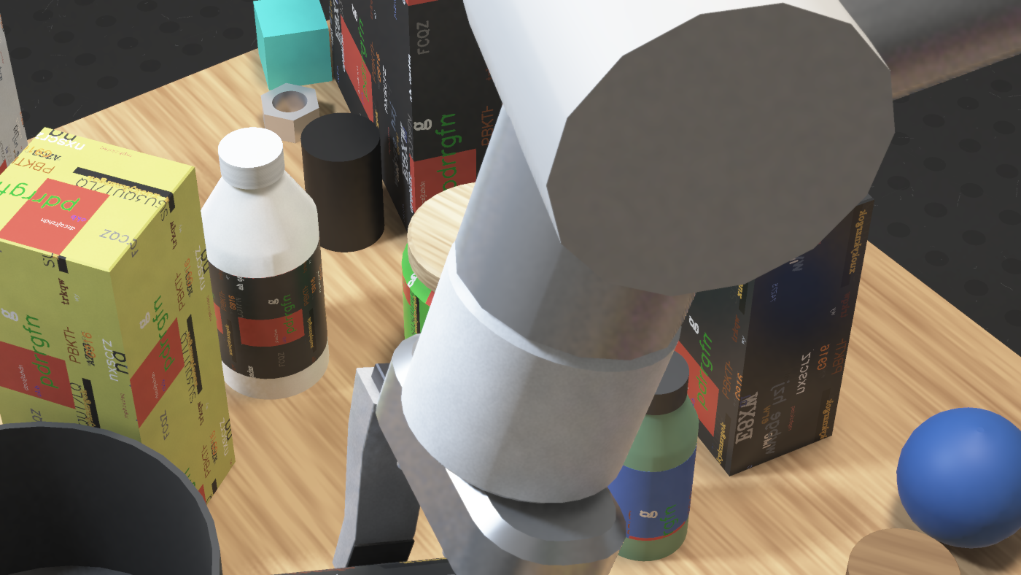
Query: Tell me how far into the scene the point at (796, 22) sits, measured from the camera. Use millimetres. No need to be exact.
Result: 385
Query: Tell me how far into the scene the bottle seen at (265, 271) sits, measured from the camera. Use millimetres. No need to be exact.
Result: 891
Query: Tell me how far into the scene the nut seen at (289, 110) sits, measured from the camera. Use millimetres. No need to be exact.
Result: 1120
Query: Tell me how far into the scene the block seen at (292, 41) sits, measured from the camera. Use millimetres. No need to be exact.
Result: 1120
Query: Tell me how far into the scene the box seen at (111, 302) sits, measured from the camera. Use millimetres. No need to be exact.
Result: 755
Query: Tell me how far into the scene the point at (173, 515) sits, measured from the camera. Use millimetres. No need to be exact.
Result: 810
